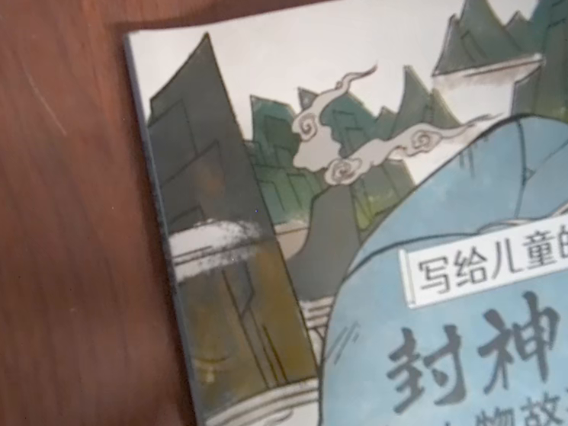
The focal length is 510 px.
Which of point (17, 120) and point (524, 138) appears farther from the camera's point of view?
point (524, 138)

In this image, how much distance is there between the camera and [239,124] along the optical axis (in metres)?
0.124

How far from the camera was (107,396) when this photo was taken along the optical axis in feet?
0.367

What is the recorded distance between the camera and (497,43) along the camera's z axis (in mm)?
156

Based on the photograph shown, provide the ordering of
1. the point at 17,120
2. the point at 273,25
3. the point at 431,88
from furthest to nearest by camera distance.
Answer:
the point at 431,88, the point at 273,25, the point at 17,120

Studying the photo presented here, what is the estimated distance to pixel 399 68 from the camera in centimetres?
14.4

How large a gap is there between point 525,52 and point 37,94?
13.7 centimetres

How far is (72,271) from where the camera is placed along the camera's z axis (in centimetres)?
10.8

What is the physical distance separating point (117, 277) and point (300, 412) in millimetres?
56

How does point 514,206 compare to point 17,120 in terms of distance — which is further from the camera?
point 514,206

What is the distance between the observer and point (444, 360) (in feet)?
0.488

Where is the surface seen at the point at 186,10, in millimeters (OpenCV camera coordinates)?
(-25, -48, 124)

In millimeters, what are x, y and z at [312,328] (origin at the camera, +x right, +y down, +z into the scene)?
(6, 27, 134)

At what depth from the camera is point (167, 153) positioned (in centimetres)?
11.4

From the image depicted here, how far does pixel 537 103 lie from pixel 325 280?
0.273 feet

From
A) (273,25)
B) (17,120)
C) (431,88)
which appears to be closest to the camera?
(17,120)

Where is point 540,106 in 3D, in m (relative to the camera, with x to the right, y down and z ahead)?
(0.074, -0.030, 0.161)

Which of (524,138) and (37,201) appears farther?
(524,138)

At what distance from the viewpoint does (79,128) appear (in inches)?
4.27

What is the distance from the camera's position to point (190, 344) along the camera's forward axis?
0.118m

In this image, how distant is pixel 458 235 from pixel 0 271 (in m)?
0.117

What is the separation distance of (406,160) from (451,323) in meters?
0.044
